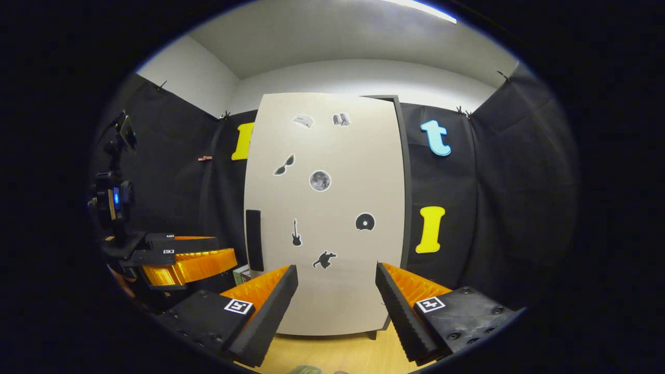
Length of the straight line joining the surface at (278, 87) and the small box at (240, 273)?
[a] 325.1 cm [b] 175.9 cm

b

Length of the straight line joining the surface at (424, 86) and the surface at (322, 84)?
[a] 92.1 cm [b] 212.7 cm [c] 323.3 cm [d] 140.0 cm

a

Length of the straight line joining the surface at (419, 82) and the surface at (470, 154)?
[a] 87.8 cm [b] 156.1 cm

a

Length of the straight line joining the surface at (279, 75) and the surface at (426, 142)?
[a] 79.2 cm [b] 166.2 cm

b

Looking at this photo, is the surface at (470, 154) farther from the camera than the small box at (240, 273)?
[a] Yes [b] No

a

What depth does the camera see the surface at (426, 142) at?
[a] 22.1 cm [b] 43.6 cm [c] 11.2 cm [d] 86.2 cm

d

